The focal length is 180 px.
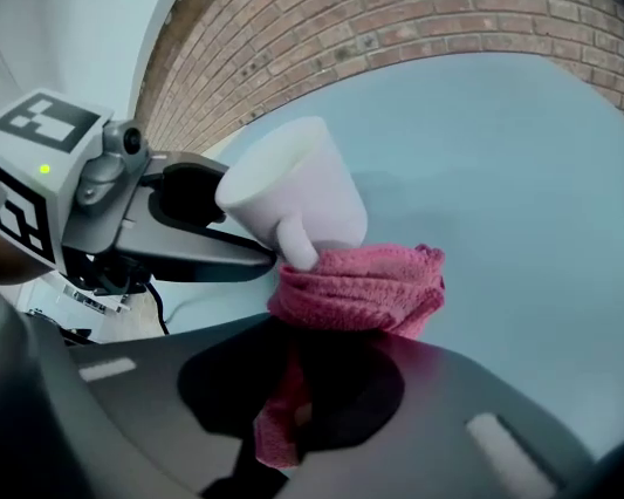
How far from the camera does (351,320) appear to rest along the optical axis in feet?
0.278

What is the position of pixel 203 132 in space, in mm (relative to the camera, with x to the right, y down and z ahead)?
(-712, -755, 882)

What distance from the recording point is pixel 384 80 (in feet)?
0.980

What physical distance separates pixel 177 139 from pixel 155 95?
41.4 centimetres

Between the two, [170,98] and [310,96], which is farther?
[170,98]

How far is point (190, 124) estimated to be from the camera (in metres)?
0.840

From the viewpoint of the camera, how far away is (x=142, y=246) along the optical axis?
6.5 cm

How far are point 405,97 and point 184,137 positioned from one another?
147.6 cm

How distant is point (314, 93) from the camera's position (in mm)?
489

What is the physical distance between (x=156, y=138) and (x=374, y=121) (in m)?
1.958

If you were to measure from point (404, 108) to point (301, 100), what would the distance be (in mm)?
475

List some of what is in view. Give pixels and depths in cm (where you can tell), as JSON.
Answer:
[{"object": "mug", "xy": [295, 195]}, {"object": "pink cloth", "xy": [358, 287], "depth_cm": 9.2}]

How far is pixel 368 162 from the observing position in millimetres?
188

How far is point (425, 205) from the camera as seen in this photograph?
0.431ft

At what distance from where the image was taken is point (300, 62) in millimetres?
413

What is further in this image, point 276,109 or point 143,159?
point 276,109

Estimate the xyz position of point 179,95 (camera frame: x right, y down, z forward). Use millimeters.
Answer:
(-761, -878, 629)

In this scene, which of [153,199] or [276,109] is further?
[276,109]
